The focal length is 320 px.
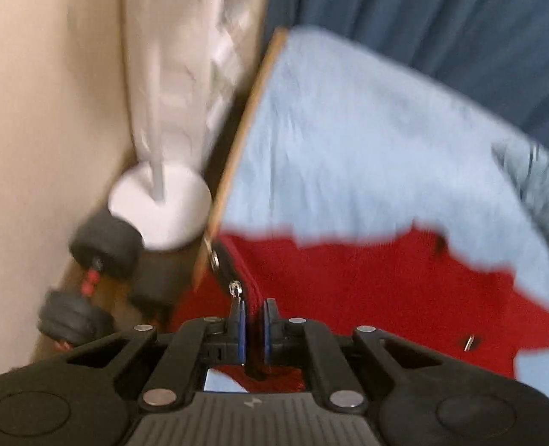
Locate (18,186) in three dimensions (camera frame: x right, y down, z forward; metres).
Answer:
(-0.500, -0.075, 0.472)

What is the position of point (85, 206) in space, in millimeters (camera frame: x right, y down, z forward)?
(-539, -50, 793)

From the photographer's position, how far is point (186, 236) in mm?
951

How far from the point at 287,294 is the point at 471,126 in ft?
3.458

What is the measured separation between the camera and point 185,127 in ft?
3.109

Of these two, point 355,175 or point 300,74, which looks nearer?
point 355,175

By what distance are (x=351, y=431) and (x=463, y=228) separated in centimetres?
75.8

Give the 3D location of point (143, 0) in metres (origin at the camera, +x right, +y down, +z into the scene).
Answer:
(-0.247, -0.435, 0.467)

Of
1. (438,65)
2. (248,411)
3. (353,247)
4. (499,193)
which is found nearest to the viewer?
(248,411)

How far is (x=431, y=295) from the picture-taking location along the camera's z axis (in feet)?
1.640

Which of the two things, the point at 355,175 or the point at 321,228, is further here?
the point at 355,175

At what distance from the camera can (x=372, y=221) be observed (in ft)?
1.948

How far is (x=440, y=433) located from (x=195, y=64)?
0.895 metres

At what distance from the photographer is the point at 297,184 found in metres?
0.587

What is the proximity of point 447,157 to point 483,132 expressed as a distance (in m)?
0.415

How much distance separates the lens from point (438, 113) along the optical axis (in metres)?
0.973

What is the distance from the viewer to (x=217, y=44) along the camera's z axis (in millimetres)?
801

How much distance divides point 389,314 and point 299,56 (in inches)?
32.26

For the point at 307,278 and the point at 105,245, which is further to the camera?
the point at 105,245

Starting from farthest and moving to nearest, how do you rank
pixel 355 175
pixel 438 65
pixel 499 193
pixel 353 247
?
pixel 438 65
pixel 499 193
pixel 355 175
pixel 353 247

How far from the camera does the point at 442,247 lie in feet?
1.865

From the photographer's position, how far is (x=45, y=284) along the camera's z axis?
644 millimetres

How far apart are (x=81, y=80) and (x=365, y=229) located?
0.703 metres
